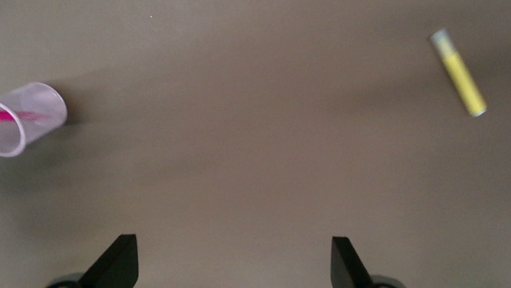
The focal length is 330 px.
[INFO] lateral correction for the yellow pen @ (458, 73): Right.
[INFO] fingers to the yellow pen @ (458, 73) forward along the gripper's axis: 28cm.
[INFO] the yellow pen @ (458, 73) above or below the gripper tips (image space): Above.
